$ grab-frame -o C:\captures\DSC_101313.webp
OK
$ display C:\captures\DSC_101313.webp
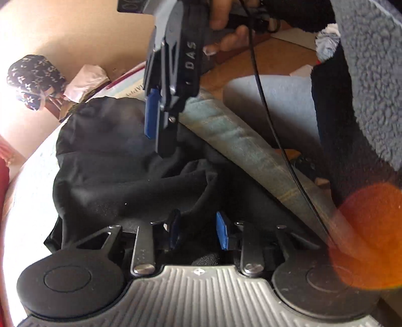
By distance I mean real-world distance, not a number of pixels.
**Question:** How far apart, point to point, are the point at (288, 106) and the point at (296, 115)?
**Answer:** roughly 2.4 cm

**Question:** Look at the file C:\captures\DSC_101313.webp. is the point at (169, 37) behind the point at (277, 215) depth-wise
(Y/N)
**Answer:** N

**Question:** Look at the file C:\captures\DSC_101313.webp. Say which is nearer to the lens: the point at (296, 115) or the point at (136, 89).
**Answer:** the point at (296, 115)

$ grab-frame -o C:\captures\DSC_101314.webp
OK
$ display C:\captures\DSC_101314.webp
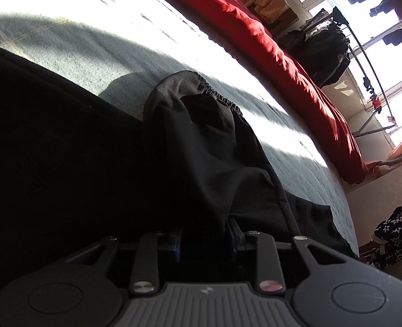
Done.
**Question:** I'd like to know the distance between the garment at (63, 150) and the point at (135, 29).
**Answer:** roughly 24.8 cm

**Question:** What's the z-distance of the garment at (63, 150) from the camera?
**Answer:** roughly 12.1 cm

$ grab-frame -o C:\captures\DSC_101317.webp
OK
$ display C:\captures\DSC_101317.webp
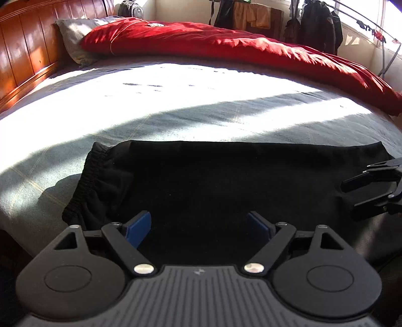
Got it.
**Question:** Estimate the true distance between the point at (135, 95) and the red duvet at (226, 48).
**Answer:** roughly 45.0 cm

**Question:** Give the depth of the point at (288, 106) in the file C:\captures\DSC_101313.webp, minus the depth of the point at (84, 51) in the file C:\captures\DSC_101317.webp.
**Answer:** -41.1 cm

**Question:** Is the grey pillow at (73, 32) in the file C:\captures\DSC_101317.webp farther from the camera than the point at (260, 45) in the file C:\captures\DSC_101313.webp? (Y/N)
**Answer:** N

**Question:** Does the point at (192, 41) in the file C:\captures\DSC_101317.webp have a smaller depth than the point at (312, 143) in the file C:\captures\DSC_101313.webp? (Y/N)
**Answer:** N

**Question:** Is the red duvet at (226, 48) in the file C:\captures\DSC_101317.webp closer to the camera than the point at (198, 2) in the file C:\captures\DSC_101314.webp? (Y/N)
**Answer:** N

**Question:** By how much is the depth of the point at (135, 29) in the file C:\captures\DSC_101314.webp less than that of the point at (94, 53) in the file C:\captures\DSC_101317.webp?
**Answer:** 44.3 cm

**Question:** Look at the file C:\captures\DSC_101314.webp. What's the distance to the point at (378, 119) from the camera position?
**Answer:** roughly 195.5 cm

